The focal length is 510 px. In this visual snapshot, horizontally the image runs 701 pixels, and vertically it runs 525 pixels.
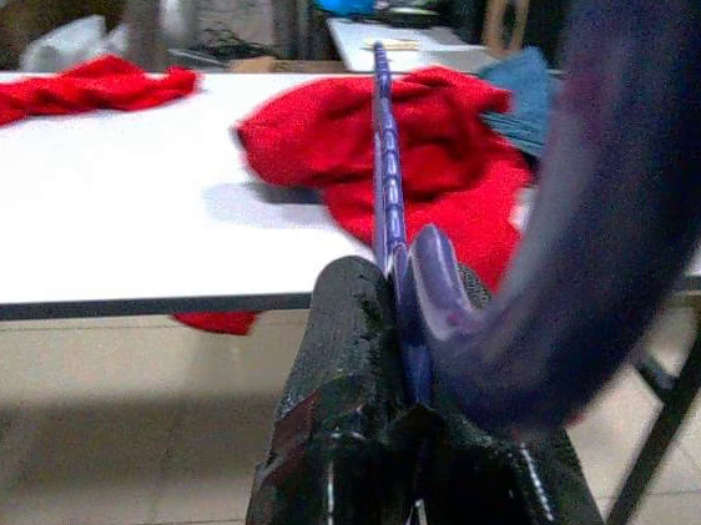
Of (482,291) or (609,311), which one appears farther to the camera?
(482,291)

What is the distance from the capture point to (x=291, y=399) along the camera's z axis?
6.2cm

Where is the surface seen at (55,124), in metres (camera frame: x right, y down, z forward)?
(-0.382, -0.180, 0.659)

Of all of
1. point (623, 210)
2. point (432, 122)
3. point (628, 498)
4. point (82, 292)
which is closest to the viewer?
point (623, 210)

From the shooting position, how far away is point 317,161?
441mm

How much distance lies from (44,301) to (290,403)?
1.191 ft

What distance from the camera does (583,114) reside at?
0.140 feet

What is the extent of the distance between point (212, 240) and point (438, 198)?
0.19m

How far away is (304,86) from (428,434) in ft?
1.46

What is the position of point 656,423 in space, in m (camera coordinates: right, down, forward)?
(0.382, 0.201, 0.629)

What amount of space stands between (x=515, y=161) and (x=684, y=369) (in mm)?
342

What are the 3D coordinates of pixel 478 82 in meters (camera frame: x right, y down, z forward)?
(0.113, -0.158, 0.439)

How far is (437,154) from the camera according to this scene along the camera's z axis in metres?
0.44

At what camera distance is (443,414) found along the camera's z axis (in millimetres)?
62

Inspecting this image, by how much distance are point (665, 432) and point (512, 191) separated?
440 mm

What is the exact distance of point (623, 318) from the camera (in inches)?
1.71

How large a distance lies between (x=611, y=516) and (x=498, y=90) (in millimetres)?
651

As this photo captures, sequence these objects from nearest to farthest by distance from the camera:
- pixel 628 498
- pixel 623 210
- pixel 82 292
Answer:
pixel 623 210, pixel 82 292, pixel 628 498

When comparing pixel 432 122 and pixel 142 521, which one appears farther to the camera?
pixel 142 521

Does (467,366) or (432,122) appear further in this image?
(432,122)

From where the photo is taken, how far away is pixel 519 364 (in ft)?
0.17

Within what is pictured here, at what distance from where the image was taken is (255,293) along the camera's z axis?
1.209 ft

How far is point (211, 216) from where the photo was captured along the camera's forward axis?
468mm
